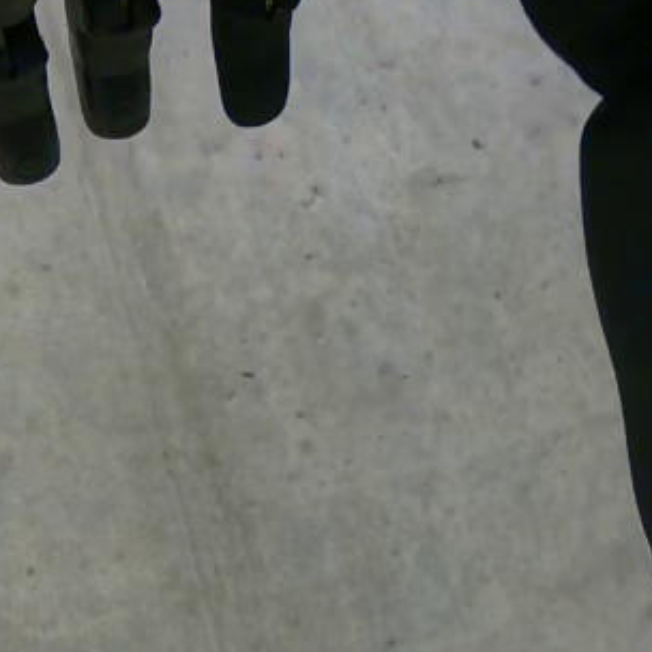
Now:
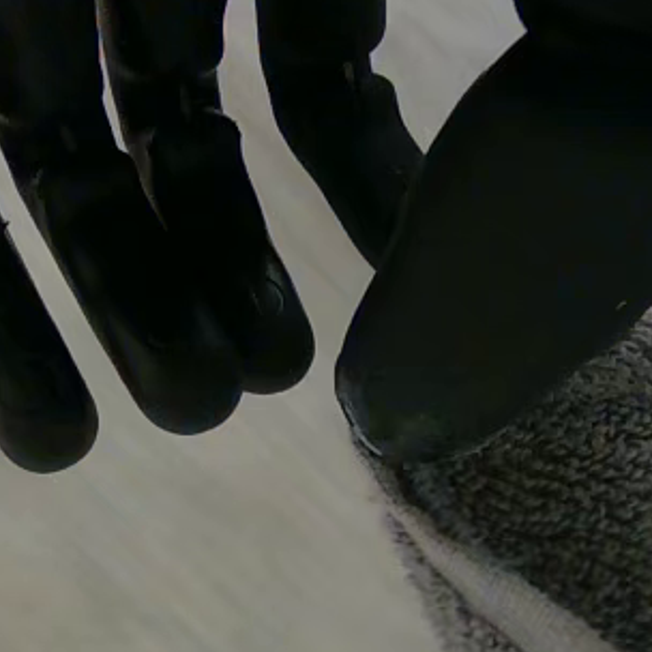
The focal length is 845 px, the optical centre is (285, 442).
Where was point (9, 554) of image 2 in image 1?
out of view
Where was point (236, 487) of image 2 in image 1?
[19, 638]
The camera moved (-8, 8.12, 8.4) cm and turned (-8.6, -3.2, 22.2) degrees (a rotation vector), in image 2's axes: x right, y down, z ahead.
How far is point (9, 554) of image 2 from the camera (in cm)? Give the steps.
Same point in image 1: out of view, so can't triangulate
Depth ≈ 54.9 cm
